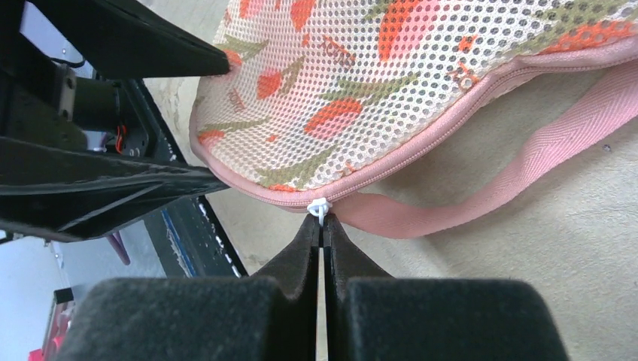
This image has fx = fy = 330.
Input: Tell me how far into the scene the laundry bag located at (390, 83) sits, measured from the camera.
a. 0.128 meters
b. 0.030 meters
c. 0.014 meters
d. 0.062 meters
Output: a
Input: Estimate depth: the point at (581, 260).
a. 0.125 meters
b. 0.060 meters
c. 0.014 meters
d. 0.029 meters
Output: a
Input: Work out which of the point at (318, 333) and the point at (114, 139) is closer to the camera.
a. the point at (114, 139)
b. the point at (318, 333)
Output: b
Input: Which one's further back, the point at (321, 34) or the point at (226, 65)?
a. the point at (321, 34)
b. the point at (226, 65)
Output: b
Input: Answer this for the image: the point at (554, 307) closer to the camera than the point at (247, 28)?
a. Yes
b. No
Output: a
Input: I'd like to know the distance between the point at (226, 65) and the laundry bag located at (390, 83).
a. 0.108 meters
b. 0.221 meters
Output: a
